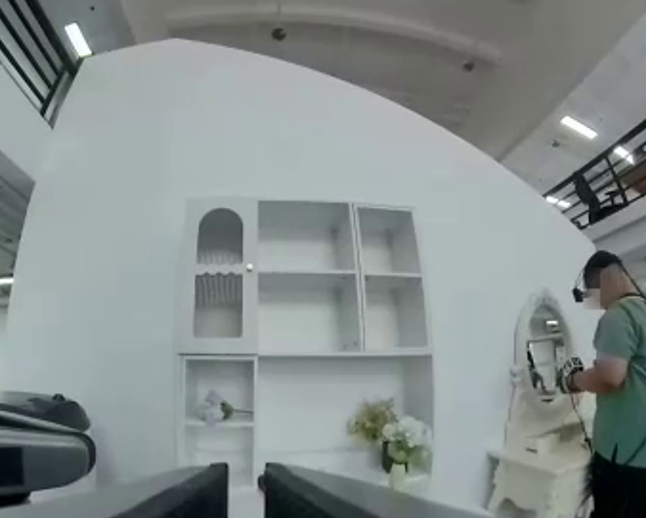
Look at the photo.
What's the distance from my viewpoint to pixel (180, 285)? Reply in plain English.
From the viewpoint of this photo, pixel (180, 285) is 1.008 m away.
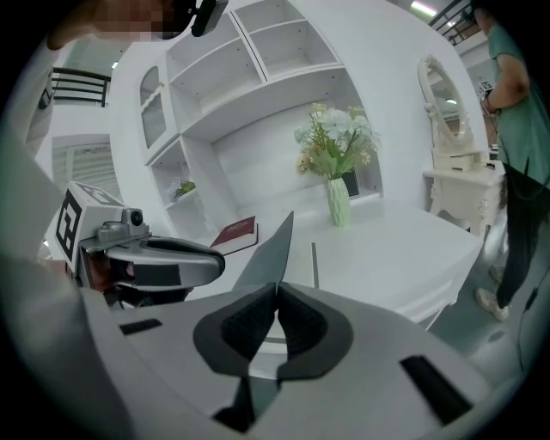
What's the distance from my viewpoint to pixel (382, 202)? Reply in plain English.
From the viewpoint of this photo, pixel (382, 202) is 0.376 m away.
